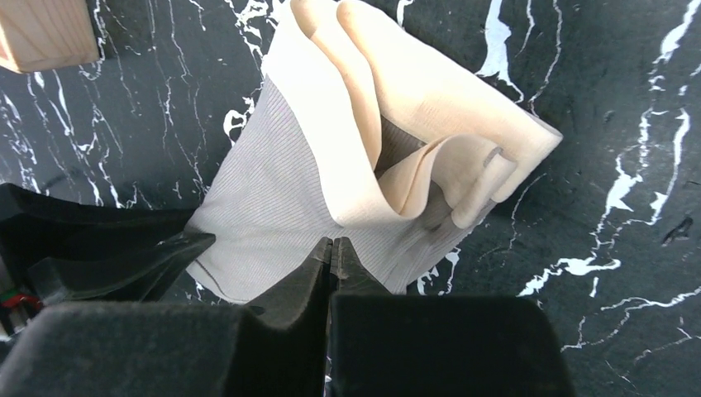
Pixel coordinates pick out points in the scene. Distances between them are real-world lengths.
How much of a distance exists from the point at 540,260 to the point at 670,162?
6.3 cm

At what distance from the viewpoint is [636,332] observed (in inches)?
6.32

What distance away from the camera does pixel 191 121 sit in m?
0.23

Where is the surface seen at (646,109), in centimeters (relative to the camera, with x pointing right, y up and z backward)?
(10.1, 3.2, -12.2)

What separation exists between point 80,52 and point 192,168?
0.335ft

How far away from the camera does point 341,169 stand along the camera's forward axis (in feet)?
0.47

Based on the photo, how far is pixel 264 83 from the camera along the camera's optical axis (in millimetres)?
178

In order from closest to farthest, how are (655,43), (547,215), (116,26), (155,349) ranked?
(155,349) < (655,43) < (547,215) < (116,26)

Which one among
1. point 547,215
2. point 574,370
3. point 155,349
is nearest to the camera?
point 155,349

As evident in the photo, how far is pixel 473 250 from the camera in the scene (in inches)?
7.10

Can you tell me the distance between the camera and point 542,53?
0.420ft

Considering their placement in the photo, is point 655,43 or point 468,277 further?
point 468,277

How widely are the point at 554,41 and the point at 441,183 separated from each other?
2.58 inches

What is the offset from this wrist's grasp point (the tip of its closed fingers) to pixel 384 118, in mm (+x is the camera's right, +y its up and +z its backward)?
(23, 54, -9)

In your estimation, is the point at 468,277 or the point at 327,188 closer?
the point at 327,188

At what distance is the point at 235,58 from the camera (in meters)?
0.19

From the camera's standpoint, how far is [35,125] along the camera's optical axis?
34.7cm

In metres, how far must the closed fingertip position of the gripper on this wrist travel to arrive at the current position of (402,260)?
0.06

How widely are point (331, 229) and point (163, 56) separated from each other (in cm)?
14.9

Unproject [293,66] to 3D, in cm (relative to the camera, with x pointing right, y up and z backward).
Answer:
(-2.4, 5.6, -14.8)

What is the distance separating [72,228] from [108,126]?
0.12m

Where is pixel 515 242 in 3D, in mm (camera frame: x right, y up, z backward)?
(77, -19, -168)

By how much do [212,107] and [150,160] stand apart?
0.10 metres

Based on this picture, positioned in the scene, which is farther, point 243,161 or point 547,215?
point 243,161

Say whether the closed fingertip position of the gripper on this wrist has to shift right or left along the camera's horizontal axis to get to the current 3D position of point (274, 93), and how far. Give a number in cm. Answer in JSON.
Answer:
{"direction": "left", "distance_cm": 2.9}

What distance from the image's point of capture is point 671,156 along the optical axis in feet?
0.41

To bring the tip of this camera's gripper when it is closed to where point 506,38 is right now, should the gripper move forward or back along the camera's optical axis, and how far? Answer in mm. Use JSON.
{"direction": "back", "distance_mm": 18}
